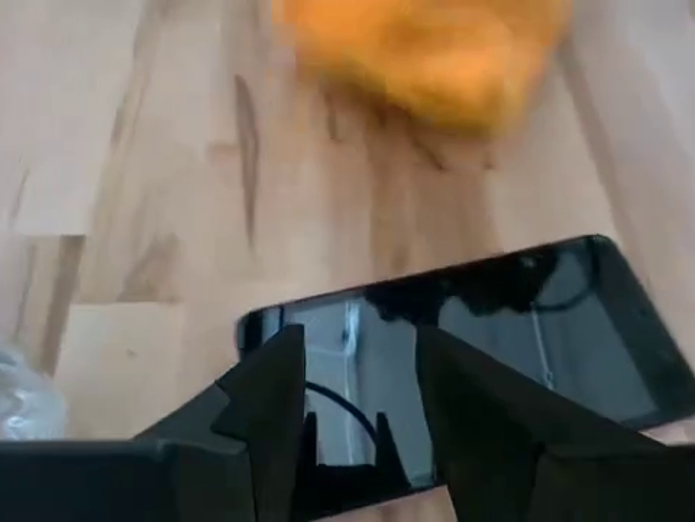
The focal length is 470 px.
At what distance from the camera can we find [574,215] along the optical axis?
191 millimetres

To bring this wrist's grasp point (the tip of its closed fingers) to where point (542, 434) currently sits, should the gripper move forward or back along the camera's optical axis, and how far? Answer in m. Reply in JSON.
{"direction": "back", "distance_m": 0.049}

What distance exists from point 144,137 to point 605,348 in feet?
0.66

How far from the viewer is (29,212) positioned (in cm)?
18.3

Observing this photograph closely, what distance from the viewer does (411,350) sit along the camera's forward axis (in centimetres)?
16.0

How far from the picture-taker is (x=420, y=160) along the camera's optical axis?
20.1cm

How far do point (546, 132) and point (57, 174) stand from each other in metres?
0.21

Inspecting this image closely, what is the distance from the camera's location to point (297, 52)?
229 millimetres

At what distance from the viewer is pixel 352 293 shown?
17.0cm

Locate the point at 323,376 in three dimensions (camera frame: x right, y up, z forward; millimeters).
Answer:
(-8, -38, 155)

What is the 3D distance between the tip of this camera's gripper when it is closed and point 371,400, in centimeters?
4.9

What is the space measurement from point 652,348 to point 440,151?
0.11m

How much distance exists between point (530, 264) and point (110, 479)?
0.17m

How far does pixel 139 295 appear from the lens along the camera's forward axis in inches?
6.65

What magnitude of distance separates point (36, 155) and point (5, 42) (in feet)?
0.27

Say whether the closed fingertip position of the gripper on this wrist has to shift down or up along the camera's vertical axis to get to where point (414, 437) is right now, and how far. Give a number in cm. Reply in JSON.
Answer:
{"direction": "down", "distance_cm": 3.5}

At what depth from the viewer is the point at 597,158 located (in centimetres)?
20.4

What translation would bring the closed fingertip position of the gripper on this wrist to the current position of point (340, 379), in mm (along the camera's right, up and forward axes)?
(-6, -19, 45)

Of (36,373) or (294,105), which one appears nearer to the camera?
(36,373)

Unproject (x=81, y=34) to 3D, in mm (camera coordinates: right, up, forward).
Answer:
(-136, 116, 231)

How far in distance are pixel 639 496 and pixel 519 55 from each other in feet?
0.61

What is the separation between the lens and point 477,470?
0.08 metres

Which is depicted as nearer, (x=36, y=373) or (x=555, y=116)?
(x=36, y=373)

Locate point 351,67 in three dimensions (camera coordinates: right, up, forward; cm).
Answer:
(0.1, 8.0, 19.4)
